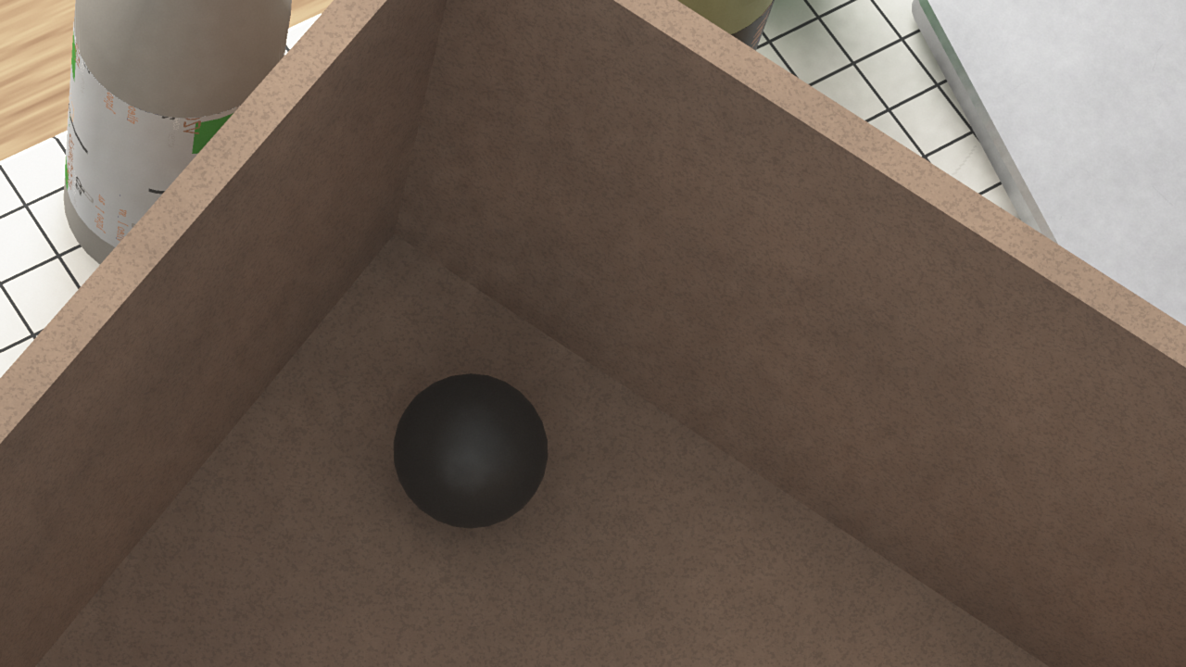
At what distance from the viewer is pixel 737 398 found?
3.278ft

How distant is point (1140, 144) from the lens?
3.572 ft

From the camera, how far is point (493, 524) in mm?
1003

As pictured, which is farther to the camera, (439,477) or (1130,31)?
(1130,31)

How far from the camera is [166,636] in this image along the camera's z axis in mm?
971

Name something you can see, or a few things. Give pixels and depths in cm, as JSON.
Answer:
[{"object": "ball", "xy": [470, 450], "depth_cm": 96.7}]

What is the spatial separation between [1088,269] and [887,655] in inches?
6.72

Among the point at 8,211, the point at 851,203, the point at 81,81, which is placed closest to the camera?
the point at 851,203

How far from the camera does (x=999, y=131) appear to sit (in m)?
1.083

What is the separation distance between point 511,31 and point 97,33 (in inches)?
4.27

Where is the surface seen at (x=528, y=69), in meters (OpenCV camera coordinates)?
(-0.017, -0.069, 0.936)

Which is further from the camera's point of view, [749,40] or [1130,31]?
[1130,31]

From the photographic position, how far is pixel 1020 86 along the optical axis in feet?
3.582

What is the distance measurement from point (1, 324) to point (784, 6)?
26.5 centimetres

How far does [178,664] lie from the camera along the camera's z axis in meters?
0.968

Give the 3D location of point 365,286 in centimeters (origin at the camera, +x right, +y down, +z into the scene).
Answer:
(-6.6, -1.4, 103.2)

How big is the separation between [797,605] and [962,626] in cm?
4.8

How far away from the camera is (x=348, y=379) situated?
1.017 m
